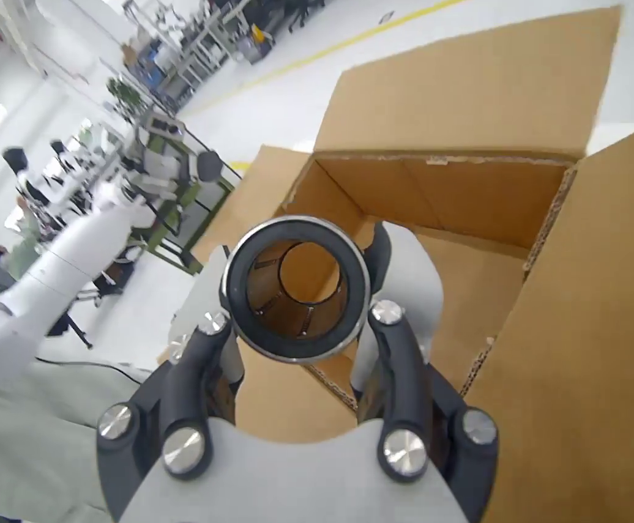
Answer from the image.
The point at (247,376) is at a depth of 28.3cm.
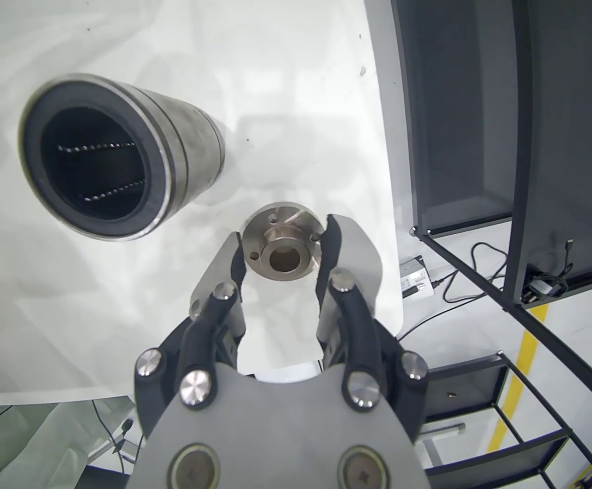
The point at (140,398) is at a depth of 6.2cm.
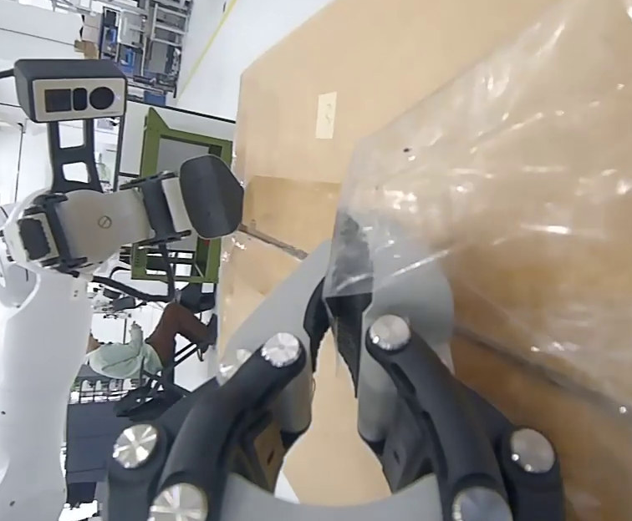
The point at (191,472) is at a depth of 6.7cm.
